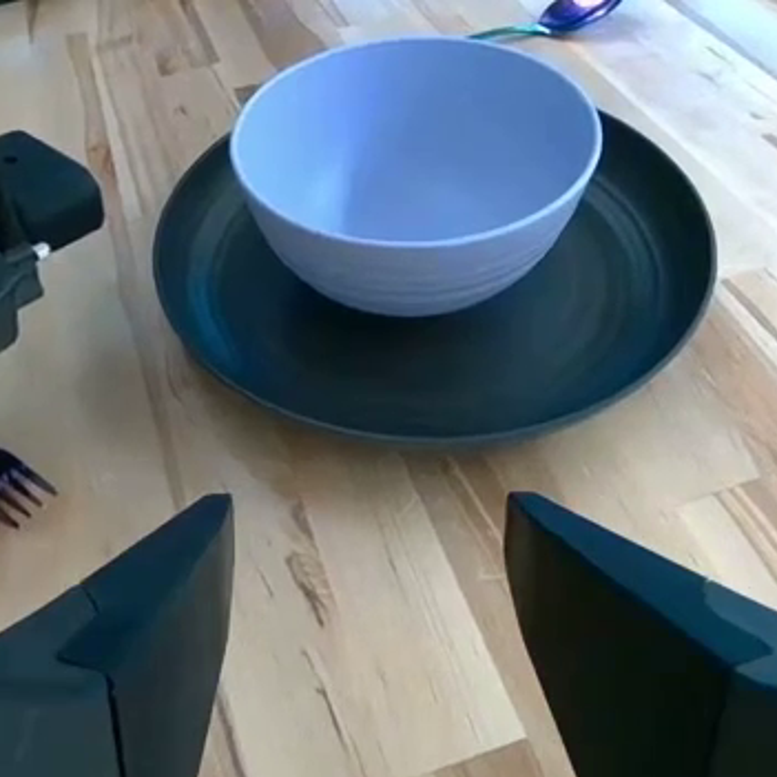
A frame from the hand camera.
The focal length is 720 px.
The distance from the camera to the bowl at (417, 144) is 364 mm.
The bowl at (417, 144) lies to the gripper's right.
